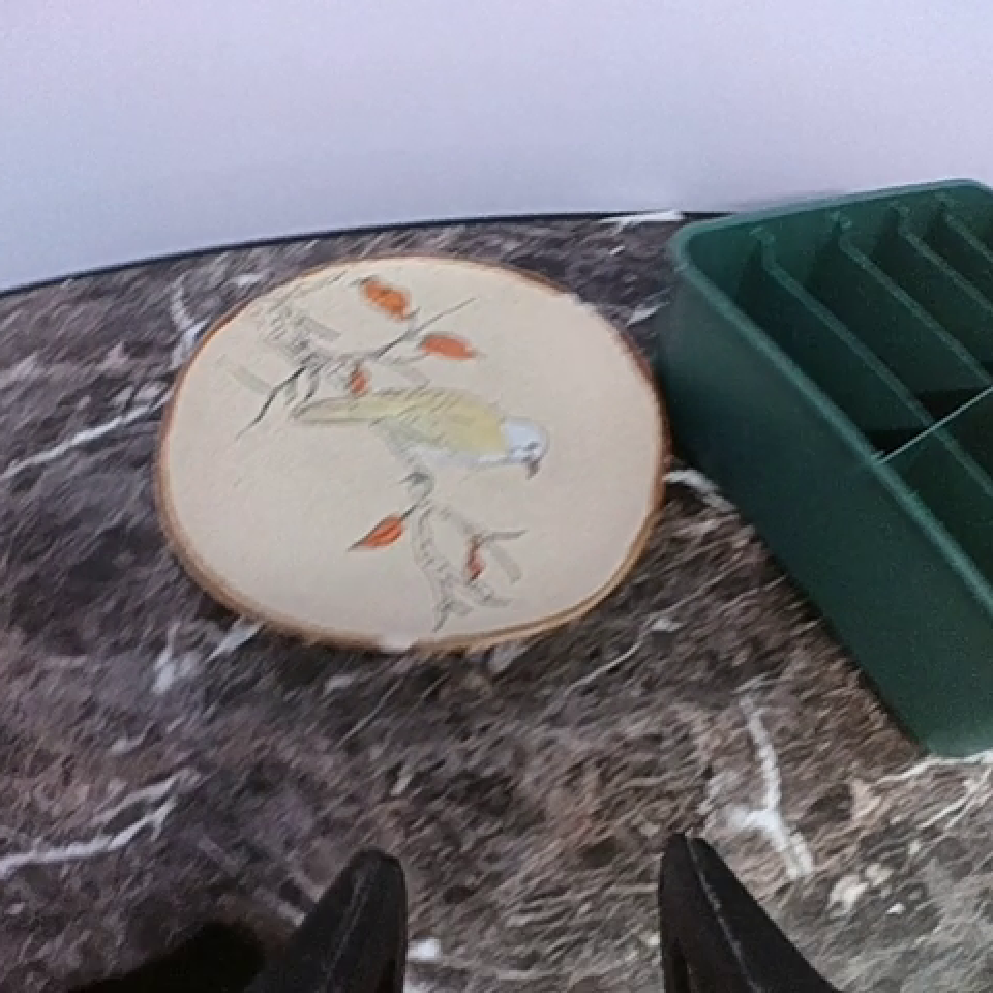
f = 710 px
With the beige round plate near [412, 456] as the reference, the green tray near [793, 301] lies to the right in the picture.
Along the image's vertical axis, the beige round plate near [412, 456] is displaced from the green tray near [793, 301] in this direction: down.
